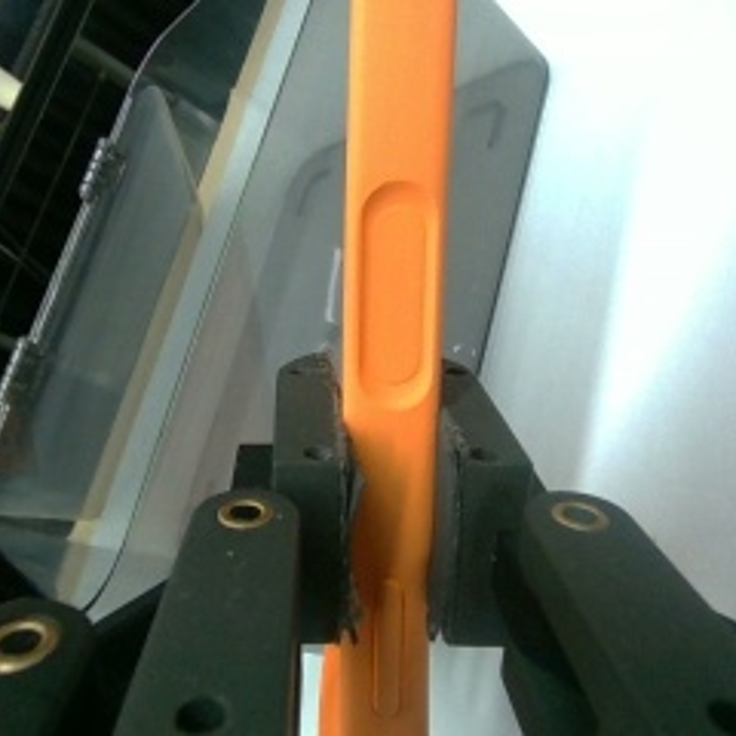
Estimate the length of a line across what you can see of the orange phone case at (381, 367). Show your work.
Physical span ~ 1.3 cm
Edge pixels: (341, 365), (442, 370)
Span in pixels = sqrt((442 - 341)**2 + (370 - 365)**2) = 101 px
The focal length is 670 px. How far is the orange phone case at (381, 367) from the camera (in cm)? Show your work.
Distance from the camera = focal length * physical span / span in pixels = 670 * 1.3 / 101 = 8.6 cm
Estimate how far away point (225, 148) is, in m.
0.358
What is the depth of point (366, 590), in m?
0.089
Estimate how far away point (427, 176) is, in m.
0.083
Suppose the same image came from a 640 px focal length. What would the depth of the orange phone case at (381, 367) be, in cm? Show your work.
Distance from the camera = focal length * physical span / span in pixels = 640 * 1.3 / 101 = 8.2 cm
